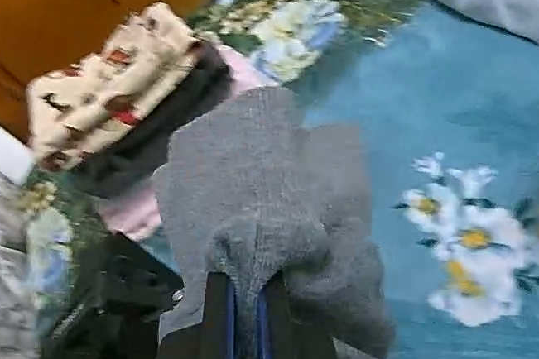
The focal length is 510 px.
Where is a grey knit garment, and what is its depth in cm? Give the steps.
Location: (255, 193)
Edges: (165, 230), (369, 220)
Size in pixels = sqrt((369 - 165)**2 + (230 - 220)**2) = 204 px
Actual size ~ 6.2 cm
Depth = focal length * actual size / size in pixels = 510 * 6.2 / 204 = 15.5 cm
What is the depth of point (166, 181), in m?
0.16
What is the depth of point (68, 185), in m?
0.88
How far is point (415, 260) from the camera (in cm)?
41.5
